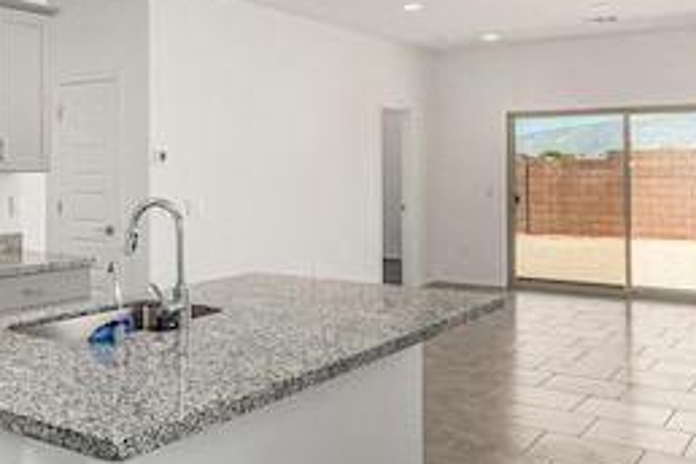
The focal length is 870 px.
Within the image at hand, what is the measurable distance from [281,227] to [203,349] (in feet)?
16.6

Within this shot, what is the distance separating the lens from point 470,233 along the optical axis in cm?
1035

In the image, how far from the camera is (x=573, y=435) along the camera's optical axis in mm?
4855

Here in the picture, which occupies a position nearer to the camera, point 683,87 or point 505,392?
point 505,392

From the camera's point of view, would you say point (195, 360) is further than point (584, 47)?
No

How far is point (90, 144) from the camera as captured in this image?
6111 millimetres

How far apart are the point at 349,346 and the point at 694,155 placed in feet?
25.5

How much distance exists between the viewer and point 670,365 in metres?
6.63

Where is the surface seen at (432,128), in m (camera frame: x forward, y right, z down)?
(10.41, 0.93, -1.21)

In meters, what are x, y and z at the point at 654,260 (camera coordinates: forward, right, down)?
(9.64, 2.97, 0.24)

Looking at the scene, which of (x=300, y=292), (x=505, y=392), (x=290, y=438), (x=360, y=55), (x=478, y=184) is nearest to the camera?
(x=290, y=438)

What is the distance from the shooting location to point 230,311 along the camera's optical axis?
2.92 m

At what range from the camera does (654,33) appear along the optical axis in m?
9.26

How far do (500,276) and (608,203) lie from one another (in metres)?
1.35

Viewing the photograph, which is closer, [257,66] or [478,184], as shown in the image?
[257,66]

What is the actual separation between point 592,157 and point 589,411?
497 centimetres

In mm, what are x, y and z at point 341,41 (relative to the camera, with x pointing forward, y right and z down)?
(8308, -75, -1804)

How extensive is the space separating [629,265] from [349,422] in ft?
23.9

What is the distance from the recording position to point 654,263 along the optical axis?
9.65 metres

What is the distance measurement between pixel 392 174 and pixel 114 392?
8754 mm

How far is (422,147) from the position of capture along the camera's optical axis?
10.1 meters

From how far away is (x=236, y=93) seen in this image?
6740mm

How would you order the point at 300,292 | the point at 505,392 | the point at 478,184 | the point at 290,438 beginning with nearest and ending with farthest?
the point at 290,438
the point at 300,292
the point at 505,392
the point at 478,184
